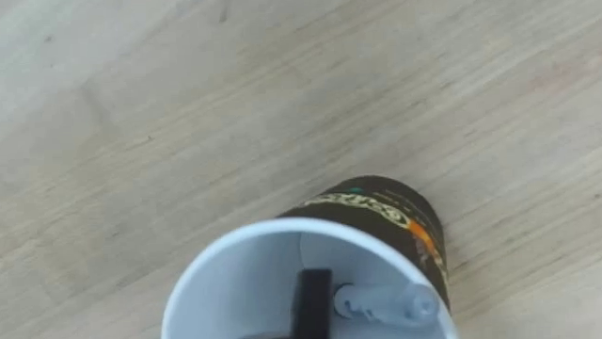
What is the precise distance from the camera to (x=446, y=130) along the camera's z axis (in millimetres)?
272

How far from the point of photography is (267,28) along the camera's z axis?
0.284m

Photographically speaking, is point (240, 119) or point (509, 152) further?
point (240, 119)

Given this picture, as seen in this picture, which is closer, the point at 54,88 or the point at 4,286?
the point at 54,88

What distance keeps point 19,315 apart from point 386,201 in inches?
8.55

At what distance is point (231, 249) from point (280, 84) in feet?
0.347

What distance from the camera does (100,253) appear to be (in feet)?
1.088

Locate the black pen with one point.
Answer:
(384, 304)

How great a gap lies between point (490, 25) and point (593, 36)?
0.037 meters

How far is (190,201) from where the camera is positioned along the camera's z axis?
31.2 cm

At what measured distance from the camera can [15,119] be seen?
0.327m

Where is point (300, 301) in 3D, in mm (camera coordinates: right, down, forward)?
(0, 27, 138)

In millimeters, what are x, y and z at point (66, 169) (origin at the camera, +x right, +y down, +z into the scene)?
(-106, 0, 326)

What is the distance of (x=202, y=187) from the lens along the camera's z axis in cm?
30.8

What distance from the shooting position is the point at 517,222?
0.272 m

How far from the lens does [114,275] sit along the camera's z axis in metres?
0.333

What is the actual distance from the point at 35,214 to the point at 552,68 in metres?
0.241

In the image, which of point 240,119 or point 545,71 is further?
point 240,119
